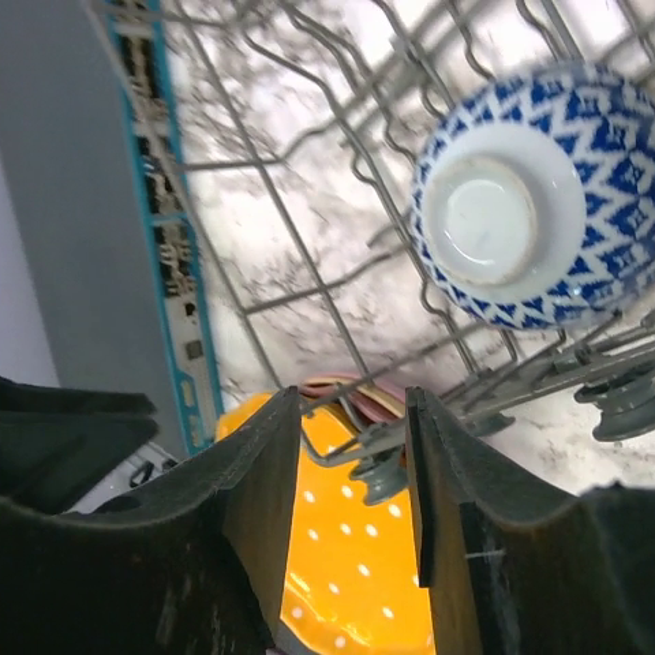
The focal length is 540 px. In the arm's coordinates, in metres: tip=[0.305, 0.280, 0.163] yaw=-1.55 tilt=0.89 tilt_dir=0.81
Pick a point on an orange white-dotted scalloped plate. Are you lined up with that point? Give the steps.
Orange white-dotted scalloped plate: at (352, 601)
Spot straight below the gripper: (522, 323)
Gap right in the image ≈ -0.103 m
Gap up in the image ≈ -0.205 m
Image right, in the arm's axes = (cos(yaw), sin(yaw)) = (cos(-1.55), sin(-1.55)) = (0.021, -1.000)
Image up, in the arm's axes = (-sin(yaw), cos(yaw)) = (1.000, 0.021)
Move = gap right * image right + gap up * image up = -0.103 * (0.021, -1.000) + (-0.205) * (1.000, 0.021) = (-0.207, 0.099) m
Goal = tip + move = (0.305, 0.280) + (-0.207, 0.099) = (0.098, 0.379) m
Length of the move = sqrt((-0.207)^2 + 0.099^2) = 0.229 m
Lined up (within 0.02 m)? 0.229 >= 0.02, so no
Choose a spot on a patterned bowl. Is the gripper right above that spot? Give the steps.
Patterned bowl: at (550, 180)
Spot straight below the gripper: (522, 323)
Gap right in the image ≈ 0.013 m
Gap up in the image ≈ 0.058 m
Image right, in the arm's axes = (cos(yaw), sin(yaw)) = (cos(-1.55), sin(-1.55)) = (0.021, -1.000)
Image up, in the arm's axes = (-sin(yaw), cos(yaw)) = (1.000, 0.021)
Move = gap right * image right + gap up * image up = 0.013 * (0.021, -1.000) + 0.058 * (1.000, 0.021) = (0.058, -0.012) m
Goal = tip + move = (0.305, 0.280) + (0.058, -0.012) = (0.363, 0.268) m
Length of the move = sqrt(0.058^2 + (-0.012)^2) = 0.059 m
Lined up (within 0.02 m)? 0.059 >= 0.02, so no
